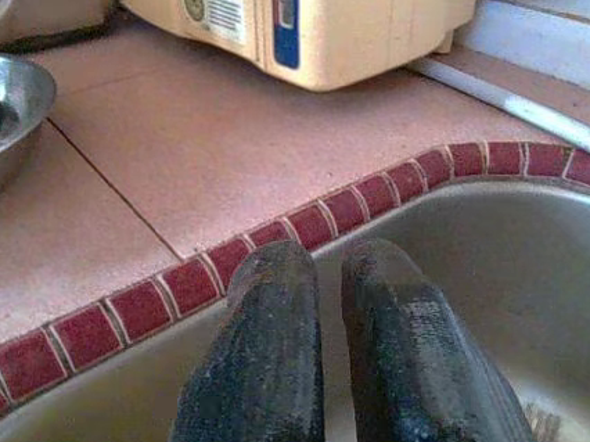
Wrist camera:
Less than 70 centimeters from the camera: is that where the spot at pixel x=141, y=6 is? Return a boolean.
True
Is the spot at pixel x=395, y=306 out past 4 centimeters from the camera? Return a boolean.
True
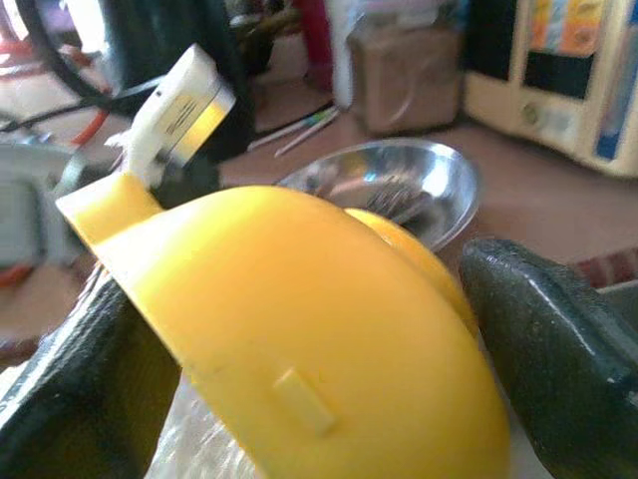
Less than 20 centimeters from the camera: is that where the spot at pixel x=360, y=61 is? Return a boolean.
False
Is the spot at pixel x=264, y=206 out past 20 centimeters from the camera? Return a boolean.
False
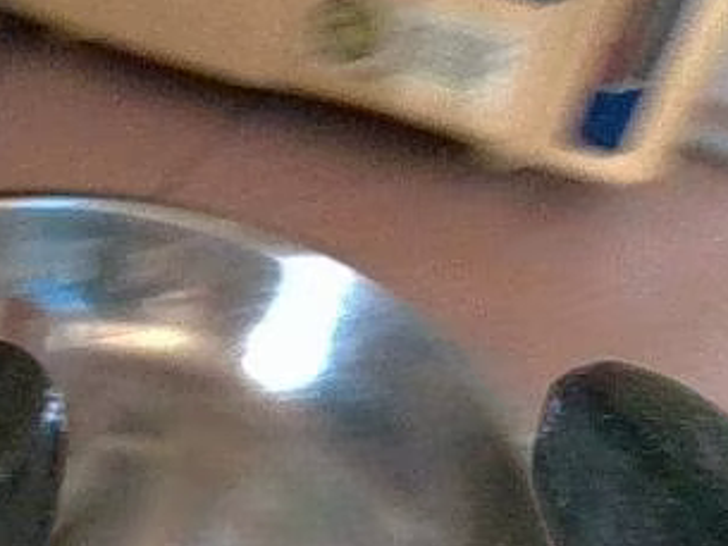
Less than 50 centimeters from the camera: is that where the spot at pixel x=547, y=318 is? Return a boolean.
True
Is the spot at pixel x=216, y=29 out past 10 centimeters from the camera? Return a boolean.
True
